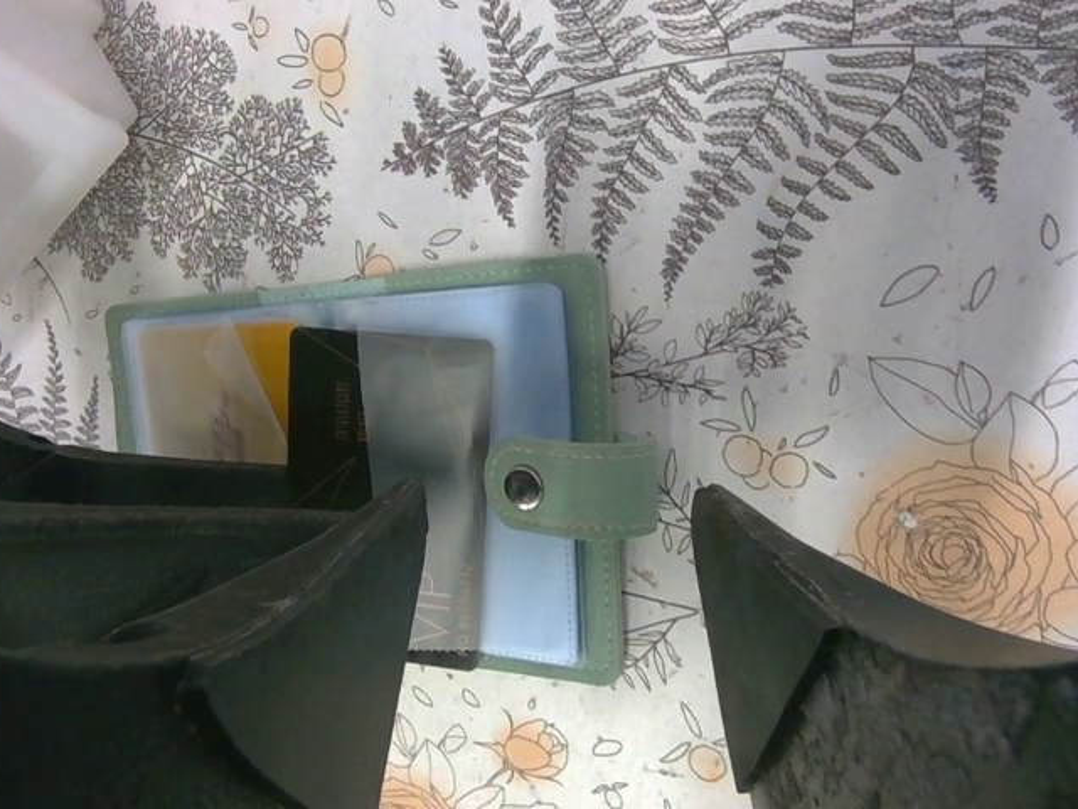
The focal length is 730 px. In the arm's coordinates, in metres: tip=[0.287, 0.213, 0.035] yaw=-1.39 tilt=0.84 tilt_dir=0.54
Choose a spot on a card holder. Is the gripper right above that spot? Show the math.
Card holder: at (571, 479)
Spot straight below the gripper: (579, 490)
Offset right in the image ≈ -0.002 m
Offset up in the image ≈ 0.002 m
Image right, in the arm's axes = (cos(yaw), sin(yaw)) = (cos(-1.39), sin(-1.39)) = (0.180, -0.984)
Image up, in the arm's axes = (-sin(yaw), cos(yaw)) = (0.984, 0.180)
Move = offset right × image right + offset up × image up = -0.002 × (0.180, -0.984) + 0.002 × (0.984, 0.180) = (0.002, 0.002) m
Target = tip + move = (0.287, 0.213) + (0.002, 0.002) = (0.289, 0.215) m
Length of the move = √(0.002² + 0.002²) = 0.003 m
Lined up (within 0.02 m)? 0.003 < 0.02, so yes
